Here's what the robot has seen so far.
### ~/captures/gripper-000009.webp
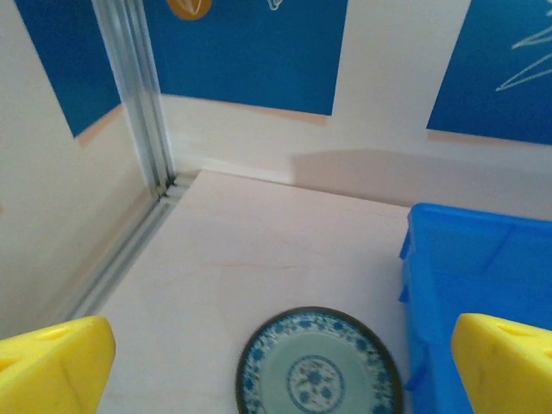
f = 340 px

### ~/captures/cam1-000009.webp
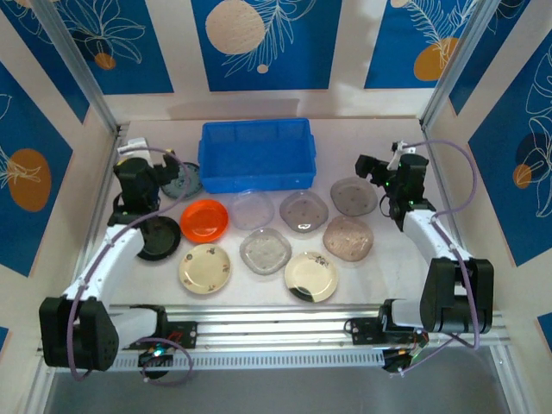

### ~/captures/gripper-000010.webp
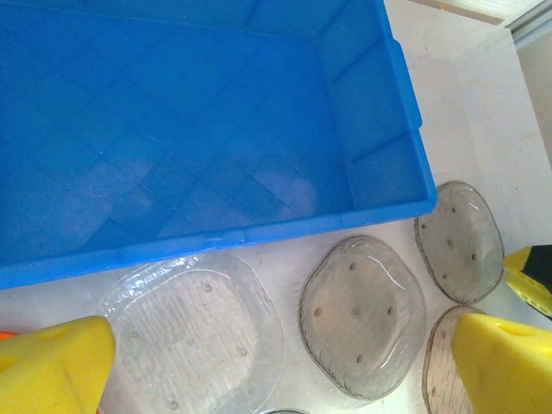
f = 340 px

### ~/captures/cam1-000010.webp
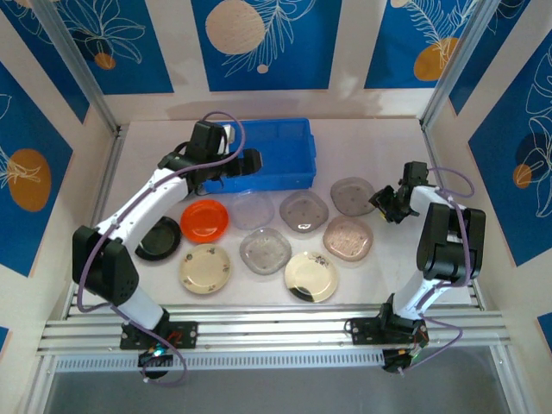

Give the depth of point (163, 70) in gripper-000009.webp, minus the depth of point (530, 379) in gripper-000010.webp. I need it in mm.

408 millimeters

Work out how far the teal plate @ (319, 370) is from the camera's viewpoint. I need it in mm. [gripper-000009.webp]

323 millimeters

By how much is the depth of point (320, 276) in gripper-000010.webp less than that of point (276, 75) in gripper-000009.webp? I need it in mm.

105 millimeters

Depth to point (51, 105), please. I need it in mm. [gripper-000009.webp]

353 millimeters

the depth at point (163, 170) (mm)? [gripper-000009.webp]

567 millimeters

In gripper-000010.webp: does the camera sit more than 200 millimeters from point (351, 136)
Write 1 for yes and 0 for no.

1

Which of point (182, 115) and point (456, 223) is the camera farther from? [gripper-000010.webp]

Point (456, 223)

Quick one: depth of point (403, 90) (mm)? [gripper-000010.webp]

304 millimeters

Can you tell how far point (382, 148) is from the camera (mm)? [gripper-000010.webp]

326 millimeters

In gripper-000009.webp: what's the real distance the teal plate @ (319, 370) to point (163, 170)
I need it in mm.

400 millimeters

